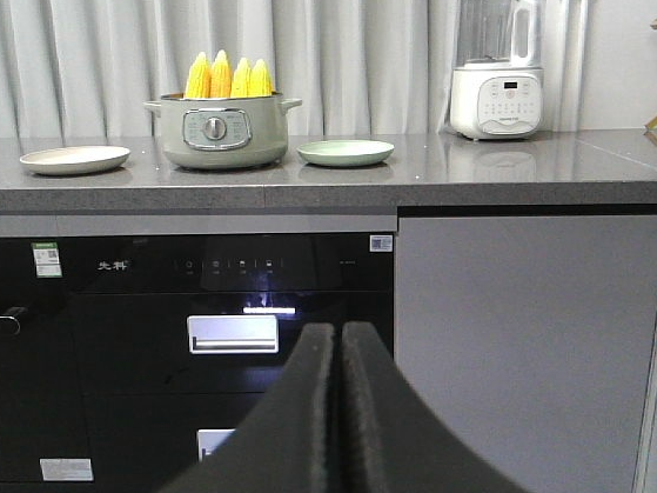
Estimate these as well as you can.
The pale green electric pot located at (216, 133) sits 102.8 cm from the camera.
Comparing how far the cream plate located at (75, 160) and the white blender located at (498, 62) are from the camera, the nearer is the cream plate.
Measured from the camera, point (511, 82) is 130.9 cm away.
